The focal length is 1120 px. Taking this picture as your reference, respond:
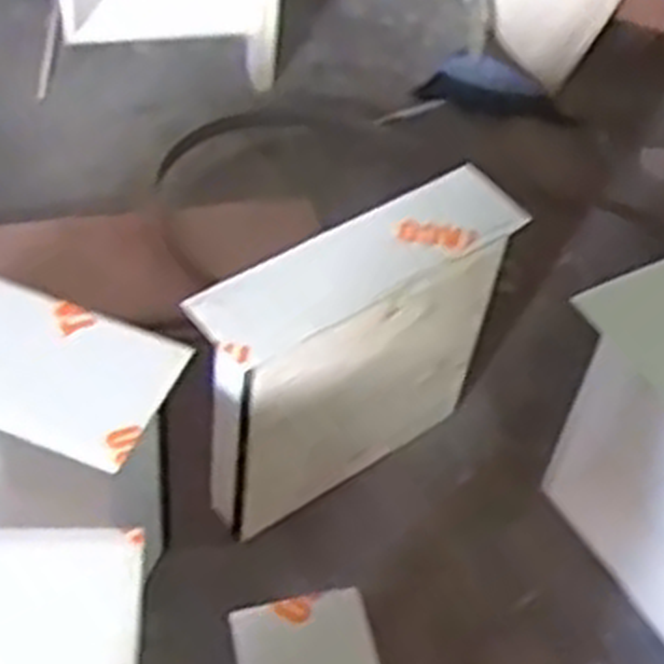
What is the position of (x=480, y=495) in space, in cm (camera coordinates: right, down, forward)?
(25.4, 27.9, 191.0)

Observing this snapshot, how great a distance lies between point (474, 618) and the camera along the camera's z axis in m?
1.767

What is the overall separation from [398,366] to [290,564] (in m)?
0.375

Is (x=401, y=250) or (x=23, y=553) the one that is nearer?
(x=23, y=553)

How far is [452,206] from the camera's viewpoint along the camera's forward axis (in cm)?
168.0

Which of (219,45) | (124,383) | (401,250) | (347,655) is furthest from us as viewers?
(219,45)

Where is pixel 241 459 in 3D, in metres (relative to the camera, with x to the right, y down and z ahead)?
(-0.135, 0.191, 1.678)

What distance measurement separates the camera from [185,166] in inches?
97.70

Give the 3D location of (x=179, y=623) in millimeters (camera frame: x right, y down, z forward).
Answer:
(-238, 457, 1755)

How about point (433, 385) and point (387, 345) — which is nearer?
point (387, 345)

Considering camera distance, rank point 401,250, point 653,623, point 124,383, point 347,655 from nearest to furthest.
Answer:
point 347,655 → point 124,383 → point 401,250 → point 653,623

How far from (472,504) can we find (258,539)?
0.368 meters

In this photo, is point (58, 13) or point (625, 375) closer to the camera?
point (625, 375)

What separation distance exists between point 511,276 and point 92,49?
3.731 ft

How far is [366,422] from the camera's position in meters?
1.828

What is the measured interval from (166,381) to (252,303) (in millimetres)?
156

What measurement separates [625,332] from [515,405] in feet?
1.533

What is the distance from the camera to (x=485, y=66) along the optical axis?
9.010ft

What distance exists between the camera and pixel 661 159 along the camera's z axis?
2545 millimetres

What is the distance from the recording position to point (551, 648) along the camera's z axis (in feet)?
5.701

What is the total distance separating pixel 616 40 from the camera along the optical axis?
2.680 meters

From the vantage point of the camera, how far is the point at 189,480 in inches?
68.27

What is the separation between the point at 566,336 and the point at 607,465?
537 millimetres
